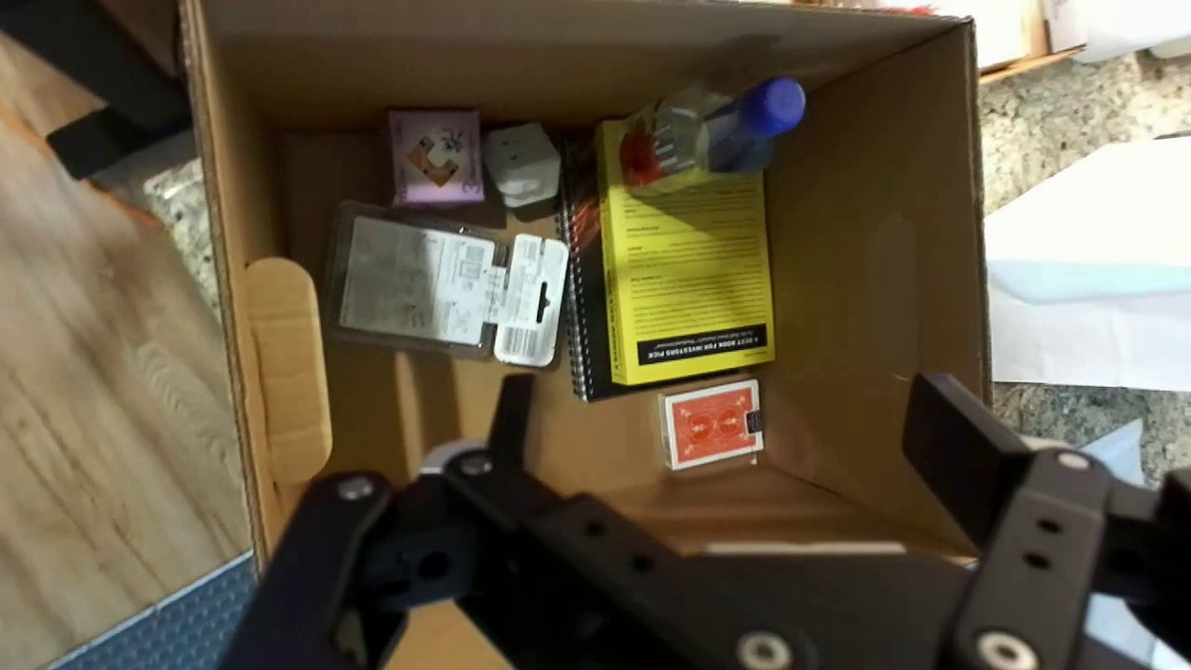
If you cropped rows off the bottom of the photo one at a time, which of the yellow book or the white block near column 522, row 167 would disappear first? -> the yellow book
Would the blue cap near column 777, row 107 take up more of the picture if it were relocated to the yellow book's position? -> no
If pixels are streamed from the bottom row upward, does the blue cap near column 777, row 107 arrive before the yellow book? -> no
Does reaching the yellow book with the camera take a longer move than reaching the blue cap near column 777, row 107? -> yes
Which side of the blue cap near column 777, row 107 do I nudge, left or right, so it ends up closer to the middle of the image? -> right
